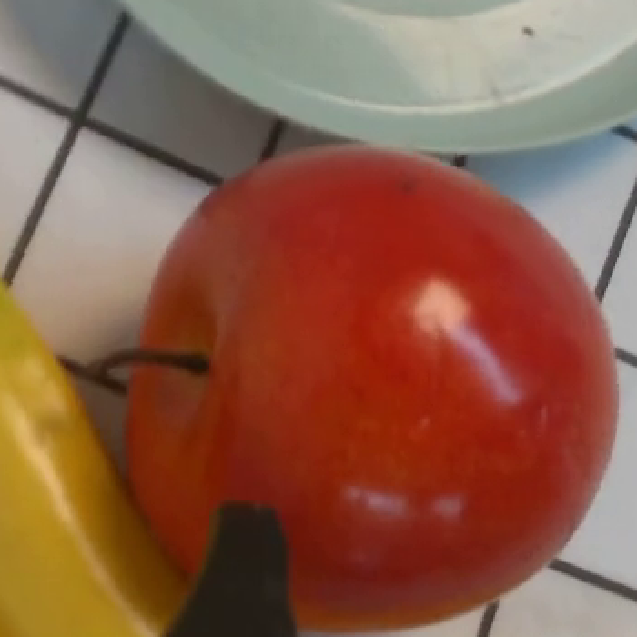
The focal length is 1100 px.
**Question:** To grasp the apple at pixel (408, 386), what opening width is needed in millimetres?
**Answer:** 82

**Question:** Camera distance of the teal plate at pixel (417, 26) in millimetres?
**Answer:** 247

